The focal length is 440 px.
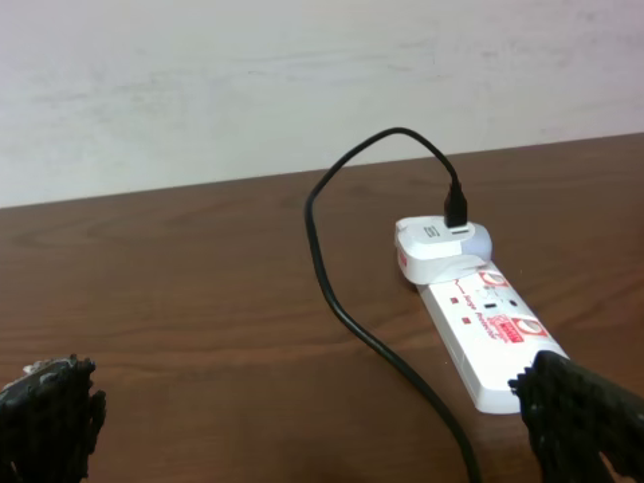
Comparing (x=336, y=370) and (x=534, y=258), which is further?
(x=534, y=258)

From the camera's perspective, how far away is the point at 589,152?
1.950 ft

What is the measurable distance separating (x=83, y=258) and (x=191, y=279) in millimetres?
151

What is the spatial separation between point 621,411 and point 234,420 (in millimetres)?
253

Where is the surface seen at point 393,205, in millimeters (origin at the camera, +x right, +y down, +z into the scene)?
(83, -41, 511)

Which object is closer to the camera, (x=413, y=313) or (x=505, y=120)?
(x=413, y=313)

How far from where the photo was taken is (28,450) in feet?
0.233

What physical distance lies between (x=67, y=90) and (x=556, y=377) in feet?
2.009

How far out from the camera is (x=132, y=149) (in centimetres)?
57.5

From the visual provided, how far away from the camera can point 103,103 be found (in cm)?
54.1

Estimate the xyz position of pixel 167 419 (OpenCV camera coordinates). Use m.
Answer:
(-0.105, 0.120, 0.287)

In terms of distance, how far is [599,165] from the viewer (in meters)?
0.555

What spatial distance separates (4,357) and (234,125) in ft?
1.212

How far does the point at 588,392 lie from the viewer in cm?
7.8

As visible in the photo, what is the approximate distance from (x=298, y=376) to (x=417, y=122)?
0.416 meters

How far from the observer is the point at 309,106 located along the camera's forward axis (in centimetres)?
57.3

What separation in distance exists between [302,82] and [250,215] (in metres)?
0.186

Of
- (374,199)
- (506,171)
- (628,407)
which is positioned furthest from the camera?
(506,171)

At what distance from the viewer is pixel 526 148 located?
24.58 inches

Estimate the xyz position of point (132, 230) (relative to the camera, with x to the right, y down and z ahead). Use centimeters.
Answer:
(-23.5, -1.4, 52.5)

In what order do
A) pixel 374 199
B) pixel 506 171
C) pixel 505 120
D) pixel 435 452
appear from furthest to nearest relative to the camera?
pixel 505 120 → pixel 506 171 → pixel 374 199 → pixel 435 452

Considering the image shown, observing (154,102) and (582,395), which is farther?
(154,102)

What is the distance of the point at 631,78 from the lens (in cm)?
60.4
